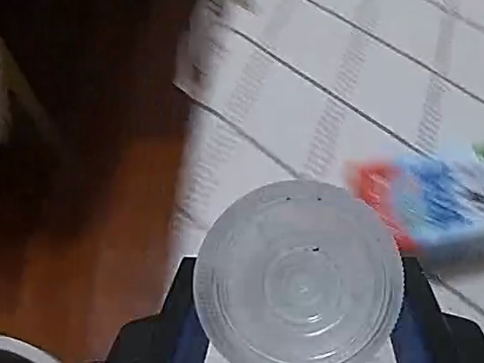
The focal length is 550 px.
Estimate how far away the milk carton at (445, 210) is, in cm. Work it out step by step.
Real size ≈ 5.6 cm
Edge pixels: (434, 153), (455, 262)
Size in the image = √((455 − 434)² + (262 − 153)²) = 111 px
Distance = focal length × real size ÷ size in the image = 550 × 5.6 ÷ 111 = 27.7 cm
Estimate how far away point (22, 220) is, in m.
0.772
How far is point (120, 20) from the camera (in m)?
1.018
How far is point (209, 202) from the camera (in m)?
0.299
